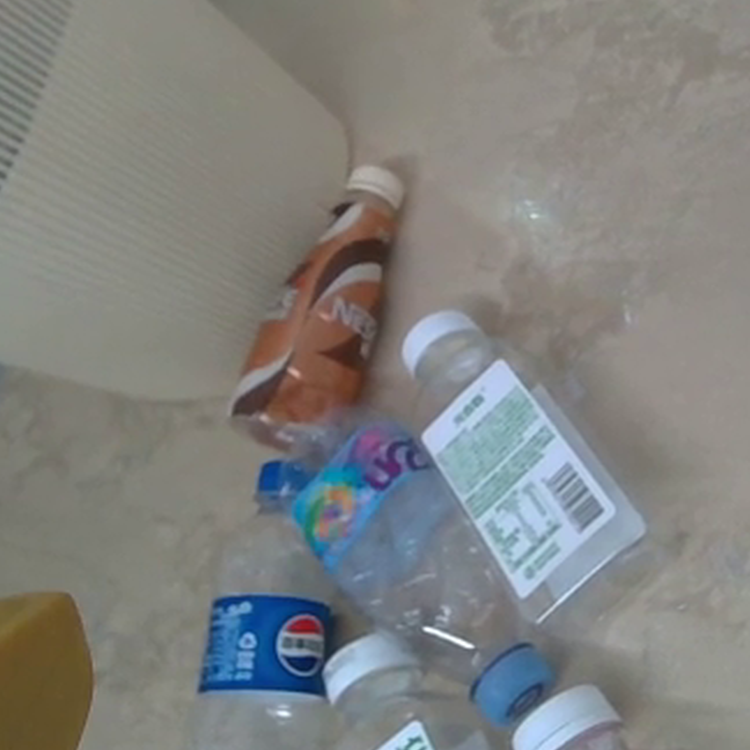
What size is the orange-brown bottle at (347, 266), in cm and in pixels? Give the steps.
Physical size ~ 16.7 cm
Edge pixels: (276, 445), (386, 170)
Size in pixels = sqrt((386 - 276)**2 + (445 - 170)**2) = 296 px
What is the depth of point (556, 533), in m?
0.356
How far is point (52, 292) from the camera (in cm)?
42.6
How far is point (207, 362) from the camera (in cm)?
51.4
